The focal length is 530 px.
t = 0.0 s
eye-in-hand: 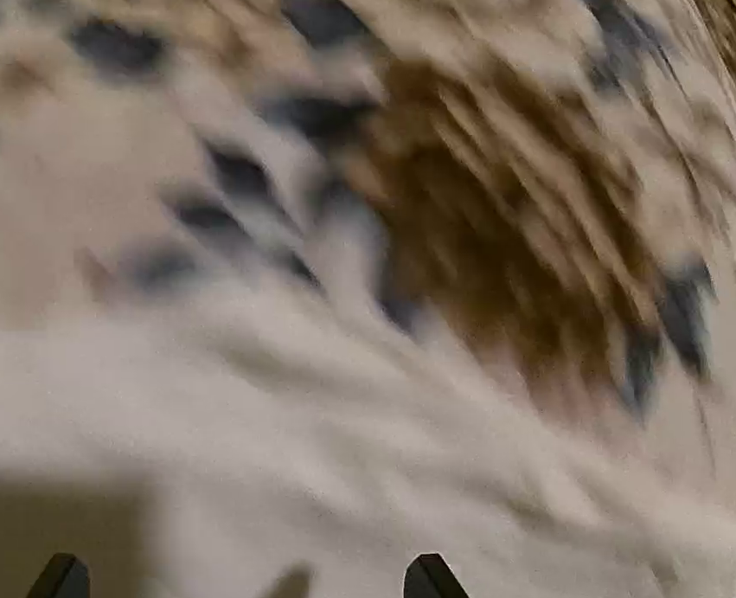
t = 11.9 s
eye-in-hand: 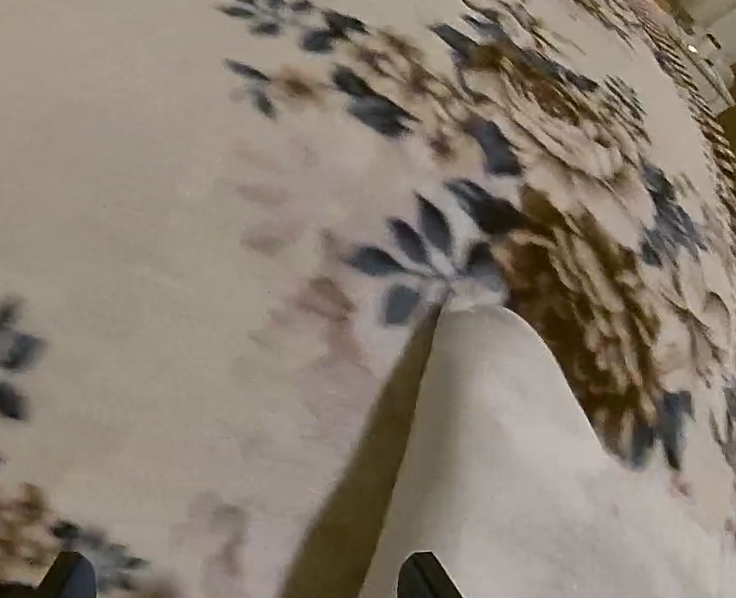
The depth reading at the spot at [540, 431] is 21.2 cm.
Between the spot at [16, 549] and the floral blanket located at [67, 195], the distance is 13.4 cm.
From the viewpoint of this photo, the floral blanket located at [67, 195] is 18.1 cm away.
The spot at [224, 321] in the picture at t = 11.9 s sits 18.9 cm from the camera.
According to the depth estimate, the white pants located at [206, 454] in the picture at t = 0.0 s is 14.1 cm from the camera.
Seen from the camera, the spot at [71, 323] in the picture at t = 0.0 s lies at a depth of 13.7 cm.
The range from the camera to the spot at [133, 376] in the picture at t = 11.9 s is 16.7 cm.
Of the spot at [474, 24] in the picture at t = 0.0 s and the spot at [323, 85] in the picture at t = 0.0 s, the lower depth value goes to the spot at [323, 85] in the picture at t = 0.0 s.
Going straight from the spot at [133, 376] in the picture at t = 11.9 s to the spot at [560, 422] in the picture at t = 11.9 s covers 17.8 cm.
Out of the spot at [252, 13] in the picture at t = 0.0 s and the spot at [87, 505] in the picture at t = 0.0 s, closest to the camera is the spot at [87, 505] in the picture at t = 0.0 s.
